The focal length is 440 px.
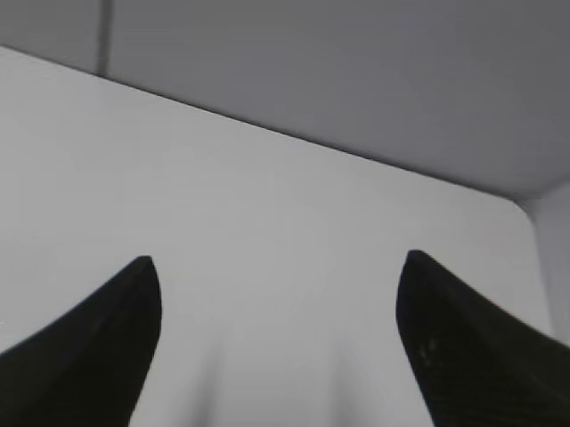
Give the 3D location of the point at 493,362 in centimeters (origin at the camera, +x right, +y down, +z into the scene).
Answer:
(3.5, 2.8, 7.5)

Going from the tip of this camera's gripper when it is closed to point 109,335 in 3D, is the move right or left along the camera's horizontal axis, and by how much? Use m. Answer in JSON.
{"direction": "left", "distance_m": 0.034}

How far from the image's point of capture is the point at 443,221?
347 millimetres

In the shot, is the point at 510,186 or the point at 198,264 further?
the point at 510,186

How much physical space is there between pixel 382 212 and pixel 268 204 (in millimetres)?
90

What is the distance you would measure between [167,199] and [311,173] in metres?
0.107

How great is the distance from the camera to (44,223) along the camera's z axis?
24.7 cm

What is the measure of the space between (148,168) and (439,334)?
227 millimetres

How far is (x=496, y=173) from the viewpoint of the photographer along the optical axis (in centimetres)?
36.1

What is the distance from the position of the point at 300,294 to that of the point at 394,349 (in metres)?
0.071

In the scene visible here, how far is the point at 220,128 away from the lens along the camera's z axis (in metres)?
0.315

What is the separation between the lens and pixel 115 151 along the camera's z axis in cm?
28.0

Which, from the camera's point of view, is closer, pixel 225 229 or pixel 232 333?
pixel 232 333

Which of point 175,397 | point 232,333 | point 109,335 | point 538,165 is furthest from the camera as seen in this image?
point 538,165

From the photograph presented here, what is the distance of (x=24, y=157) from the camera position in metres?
0.259

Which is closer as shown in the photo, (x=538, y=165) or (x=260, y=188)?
(x=260, y=188)

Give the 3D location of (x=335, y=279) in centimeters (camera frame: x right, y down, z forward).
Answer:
(3.2, 5.5, 29.2)

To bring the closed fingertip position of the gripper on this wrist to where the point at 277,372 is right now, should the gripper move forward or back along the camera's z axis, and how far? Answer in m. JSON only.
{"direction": "forward", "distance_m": 0.132}

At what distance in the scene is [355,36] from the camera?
256mm

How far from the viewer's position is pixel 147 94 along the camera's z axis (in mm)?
307

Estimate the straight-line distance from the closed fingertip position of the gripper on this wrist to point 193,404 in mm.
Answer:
147

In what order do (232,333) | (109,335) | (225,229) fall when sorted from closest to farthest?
(109,335), (232,333), (225,229)

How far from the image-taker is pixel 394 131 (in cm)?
32.6

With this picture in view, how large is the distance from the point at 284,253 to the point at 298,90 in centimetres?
11.1

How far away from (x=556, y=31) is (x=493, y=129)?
0.280 feet

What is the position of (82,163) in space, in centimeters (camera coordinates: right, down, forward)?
(-12.5, -2.1, 26.9)

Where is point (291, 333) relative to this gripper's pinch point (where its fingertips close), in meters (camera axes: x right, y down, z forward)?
(0.004, 0.057, 0.145)
